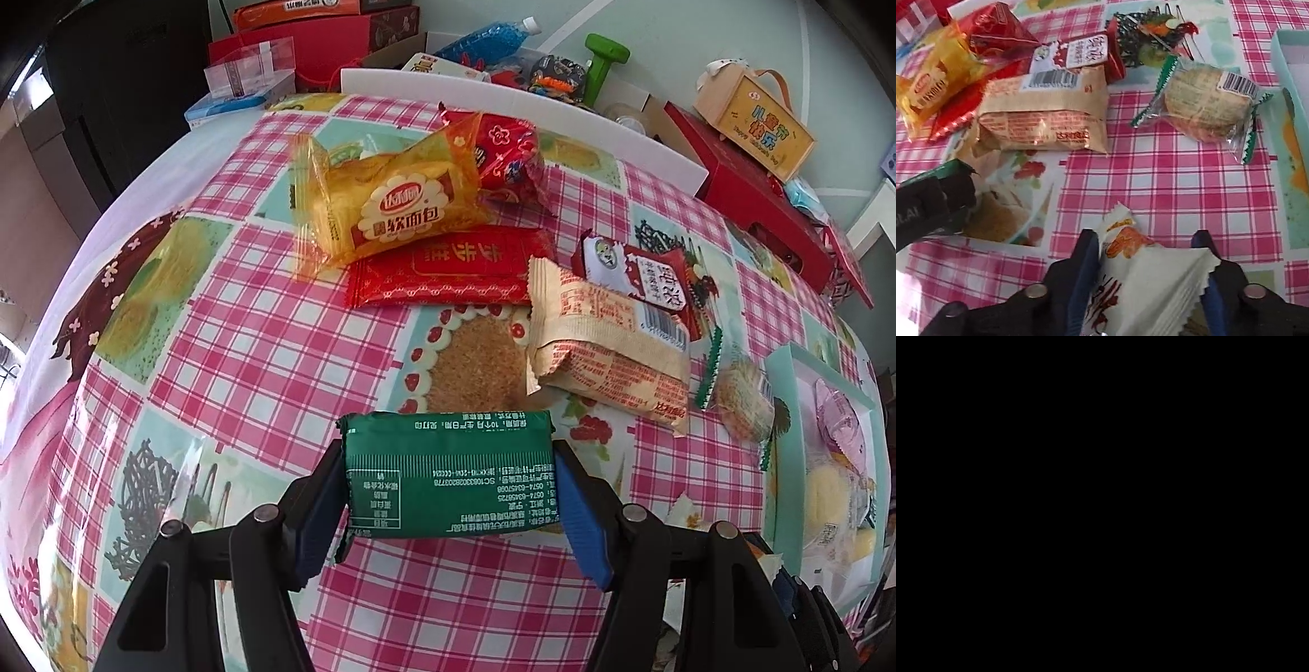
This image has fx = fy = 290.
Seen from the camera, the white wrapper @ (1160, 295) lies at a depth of 3.4 inches.
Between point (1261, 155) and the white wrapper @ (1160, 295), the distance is 4.3 inches.
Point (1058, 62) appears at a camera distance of 8.0 inches.
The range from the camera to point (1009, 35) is 9.3 inches.
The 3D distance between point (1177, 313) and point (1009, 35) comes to 10.1 inches.
